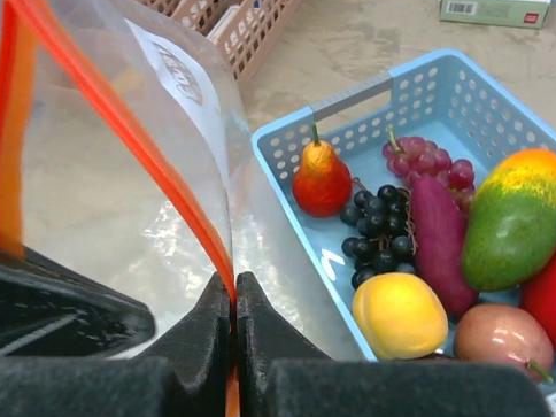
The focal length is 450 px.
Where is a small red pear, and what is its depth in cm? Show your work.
Location: (322, 178)
Edge pixels: (310, 215), (335, 150)
Span in pixels = √((335 - 310)² + (215 - 150)²) = 70 px
True span ≈ 6.4 cm
Depth = focal length · true span / span in pixels = 450 · 6.4 / 70 = 41.1 cm
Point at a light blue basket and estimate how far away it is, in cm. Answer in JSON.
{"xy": [414, 85], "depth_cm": 42.3}
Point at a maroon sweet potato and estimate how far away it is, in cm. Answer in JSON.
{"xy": [440, 240], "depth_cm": 34.8}
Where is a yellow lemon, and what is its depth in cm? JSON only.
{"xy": [400, 315], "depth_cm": 30.0}
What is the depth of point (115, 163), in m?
0.55
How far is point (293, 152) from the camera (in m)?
0.43
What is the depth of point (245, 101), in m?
0.56
